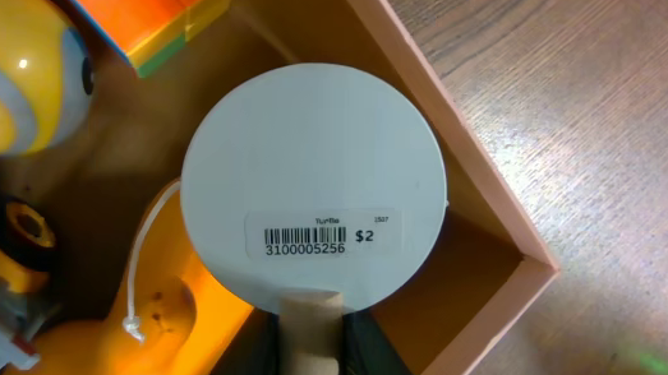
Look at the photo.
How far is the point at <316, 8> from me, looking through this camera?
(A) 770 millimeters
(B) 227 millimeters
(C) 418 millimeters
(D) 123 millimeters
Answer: D
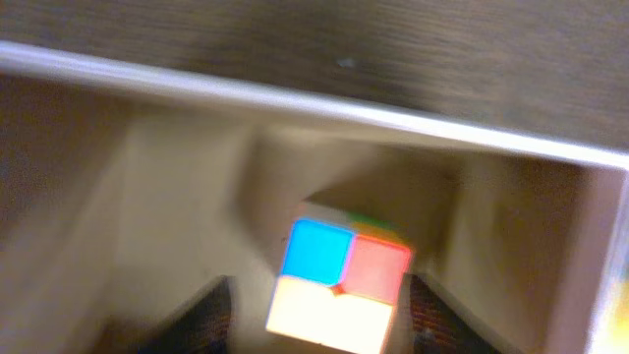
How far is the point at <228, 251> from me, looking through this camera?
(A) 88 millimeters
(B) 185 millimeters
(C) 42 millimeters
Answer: B
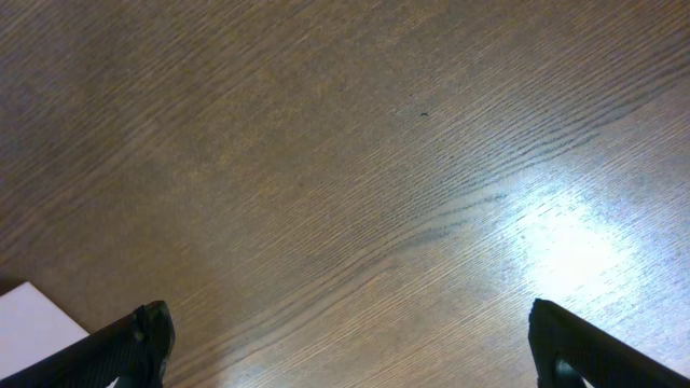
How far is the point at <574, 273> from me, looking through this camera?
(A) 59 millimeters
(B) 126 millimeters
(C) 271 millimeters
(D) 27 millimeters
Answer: C
